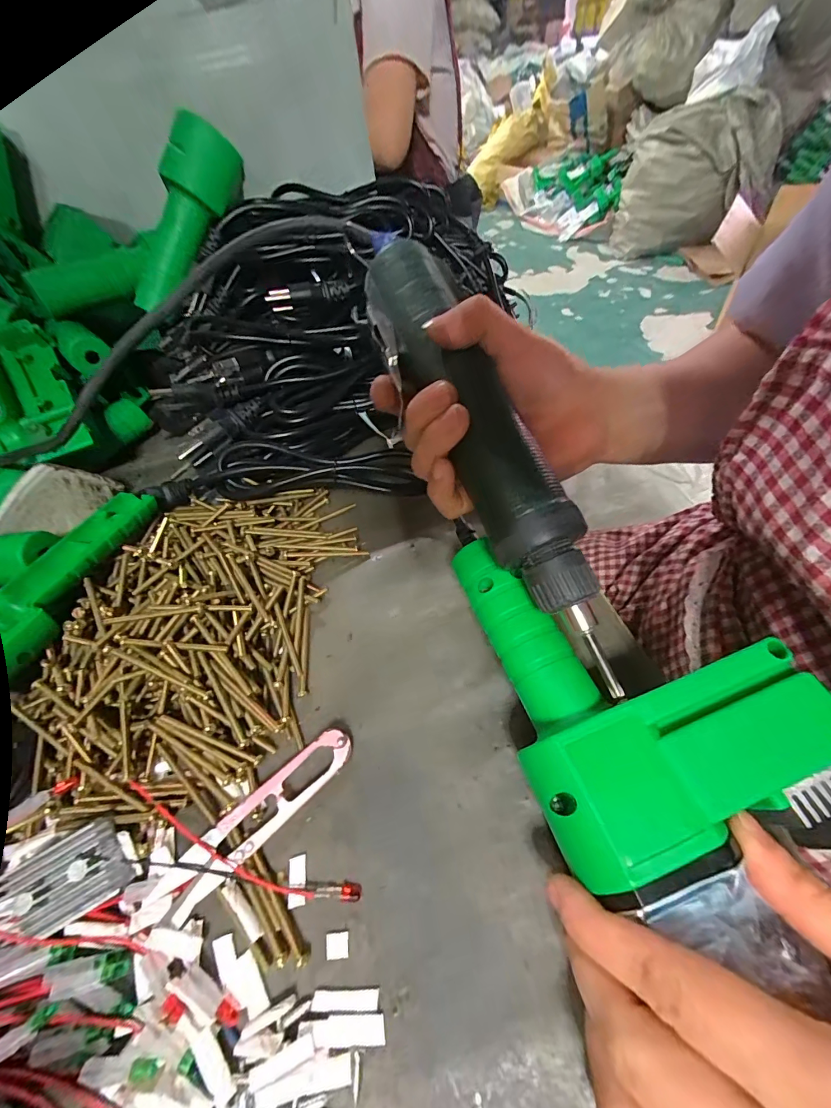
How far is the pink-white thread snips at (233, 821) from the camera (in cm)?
18.9
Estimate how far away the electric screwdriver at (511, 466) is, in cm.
19.3
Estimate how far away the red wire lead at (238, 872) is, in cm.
18.1
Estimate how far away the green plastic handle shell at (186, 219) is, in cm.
34.1
